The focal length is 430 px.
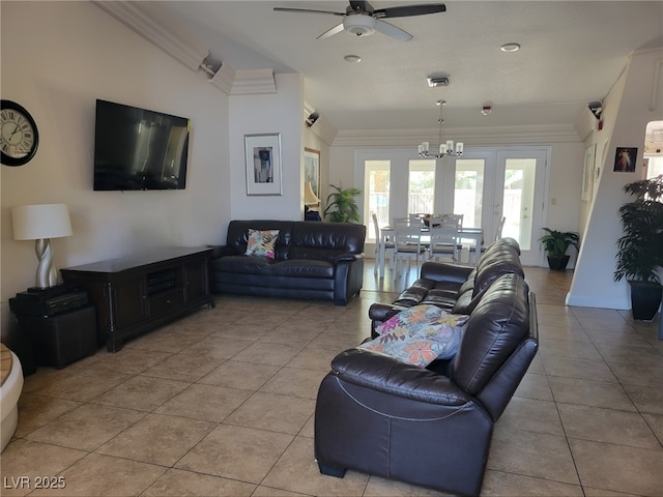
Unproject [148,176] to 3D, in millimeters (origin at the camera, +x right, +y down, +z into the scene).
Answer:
(-1881, -741, 4465)

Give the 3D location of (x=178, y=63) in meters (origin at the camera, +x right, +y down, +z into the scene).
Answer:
(-1.75, -2.11, 4.96)

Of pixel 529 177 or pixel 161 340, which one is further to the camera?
pixel 529 177

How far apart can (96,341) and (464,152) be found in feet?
22.3

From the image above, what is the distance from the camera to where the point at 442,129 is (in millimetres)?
8016

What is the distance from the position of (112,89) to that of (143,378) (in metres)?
2.71

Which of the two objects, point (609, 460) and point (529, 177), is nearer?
point (609, 460)

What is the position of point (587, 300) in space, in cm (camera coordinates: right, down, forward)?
(302, 62, 512)

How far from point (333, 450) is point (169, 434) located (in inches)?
39.2

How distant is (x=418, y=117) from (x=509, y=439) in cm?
628

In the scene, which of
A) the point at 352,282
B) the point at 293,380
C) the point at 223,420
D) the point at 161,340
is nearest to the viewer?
the point at 223,420

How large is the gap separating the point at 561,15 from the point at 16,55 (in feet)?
14.3

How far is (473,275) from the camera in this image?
3.63 meters

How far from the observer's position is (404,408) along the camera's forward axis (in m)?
1.81

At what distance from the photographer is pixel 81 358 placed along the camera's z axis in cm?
342

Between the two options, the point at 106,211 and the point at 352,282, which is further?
the point at 352,282

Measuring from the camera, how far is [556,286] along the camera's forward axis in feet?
20.6

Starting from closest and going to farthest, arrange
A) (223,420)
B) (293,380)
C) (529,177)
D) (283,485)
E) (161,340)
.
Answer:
(283,485)
(223,420)
(293,380)
(161,340)
(529,177)

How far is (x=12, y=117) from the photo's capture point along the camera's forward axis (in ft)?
10.4

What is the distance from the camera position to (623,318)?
4.67 metres

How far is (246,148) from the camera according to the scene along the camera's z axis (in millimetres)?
6137

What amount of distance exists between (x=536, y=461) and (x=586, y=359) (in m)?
1.70

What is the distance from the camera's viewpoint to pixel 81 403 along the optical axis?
2727mm
